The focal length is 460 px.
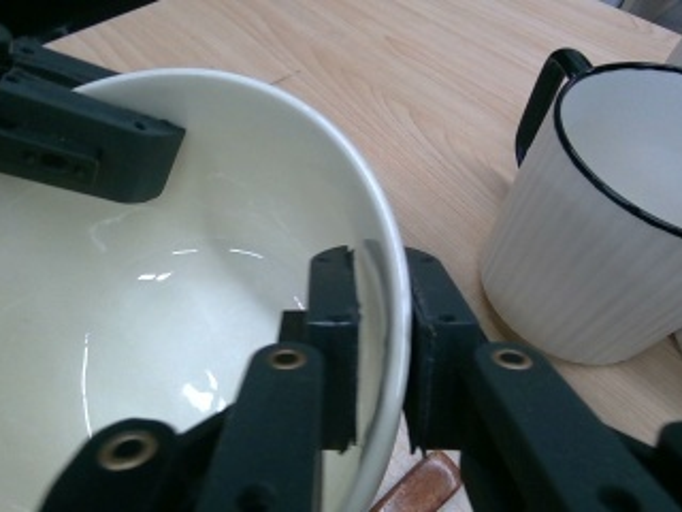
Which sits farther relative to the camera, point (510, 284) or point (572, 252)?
point (510, 284)

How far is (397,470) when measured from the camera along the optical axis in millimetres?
178

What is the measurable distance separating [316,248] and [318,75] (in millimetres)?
240

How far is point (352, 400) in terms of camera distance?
0.233ft

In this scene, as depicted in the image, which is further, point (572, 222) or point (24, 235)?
point (572, 222)

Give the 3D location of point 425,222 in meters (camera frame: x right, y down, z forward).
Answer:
(0.046, -0.018, 0.253)

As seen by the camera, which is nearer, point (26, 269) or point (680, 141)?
point (26, 269)

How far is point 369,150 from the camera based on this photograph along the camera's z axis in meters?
0.283

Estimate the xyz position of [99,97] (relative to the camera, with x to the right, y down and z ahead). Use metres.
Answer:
(-0.052, -0.034, 0.098)

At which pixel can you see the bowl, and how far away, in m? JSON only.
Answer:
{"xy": [94, 321], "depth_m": 0.130}

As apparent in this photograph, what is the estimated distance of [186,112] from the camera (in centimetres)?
10.3

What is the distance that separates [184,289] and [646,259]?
141 mm

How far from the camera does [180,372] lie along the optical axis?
0.136 meters

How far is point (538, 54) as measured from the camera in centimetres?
35.0

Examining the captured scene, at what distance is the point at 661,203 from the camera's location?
19.8 centimetres

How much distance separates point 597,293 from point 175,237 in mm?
143

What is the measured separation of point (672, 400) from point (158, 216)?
221mm

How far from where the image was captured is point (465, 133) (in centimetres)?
29.6
